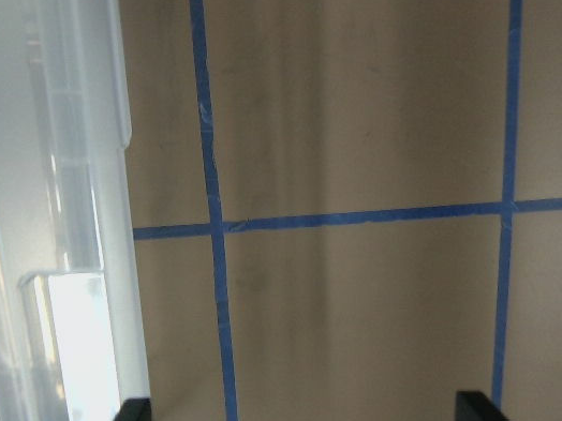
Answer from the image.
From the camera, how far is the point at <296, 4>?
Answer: Approx. 14.6 inches.
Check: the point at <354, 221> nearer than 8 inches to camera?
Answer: No.
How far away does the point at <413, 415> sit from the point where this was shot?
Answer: Approx. 17.5 inches.
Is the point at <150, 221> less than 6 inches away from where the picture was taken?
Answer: No.
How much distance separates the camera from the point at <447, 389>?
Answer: Approx. 17.4 inches.
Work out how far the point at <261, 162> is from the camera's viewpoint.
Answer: Approx. 15.3 inches.
